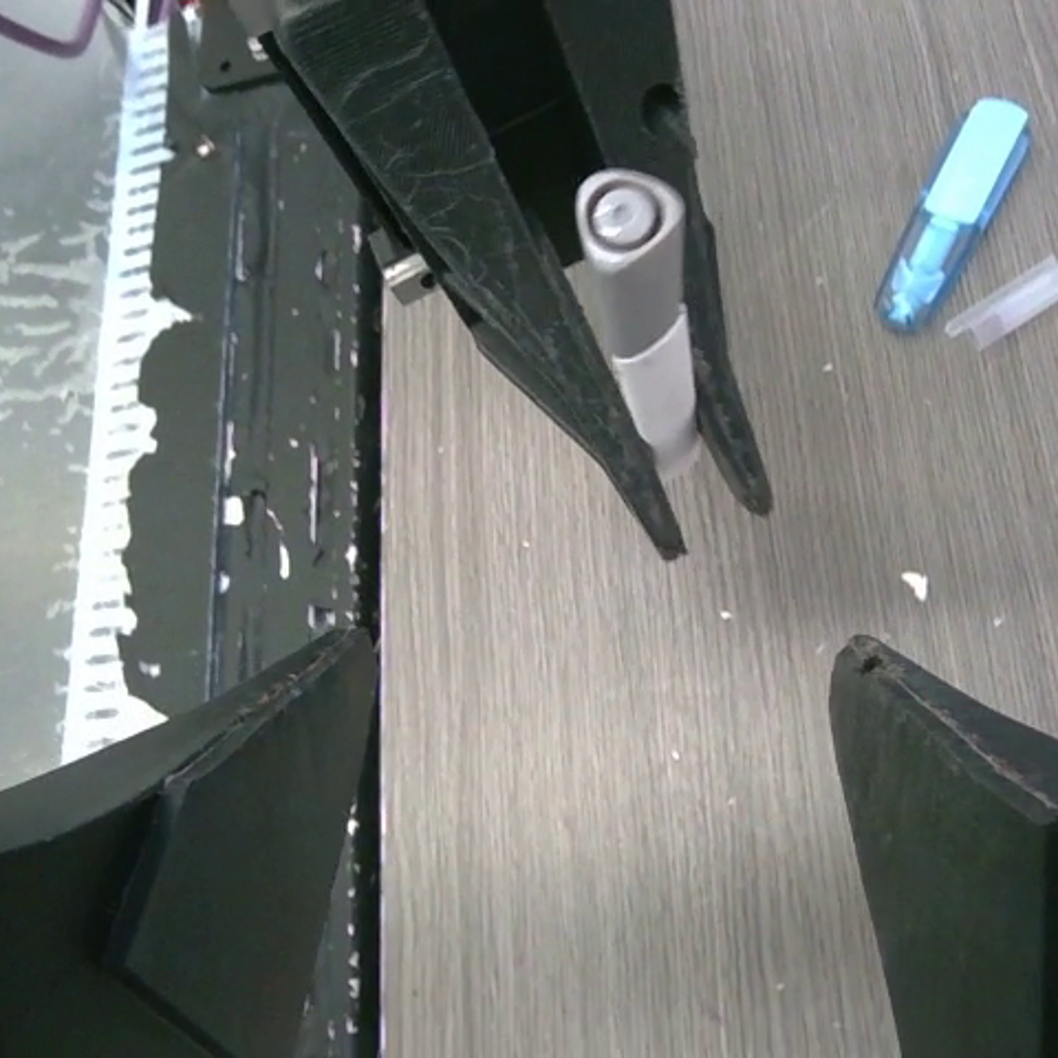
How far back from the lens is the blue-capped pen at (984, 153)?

Maybe 0.327m.

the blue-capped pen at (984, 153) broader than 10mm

yep

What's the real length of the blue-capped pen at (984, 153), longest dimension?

Roughly 0.091m at its longest.

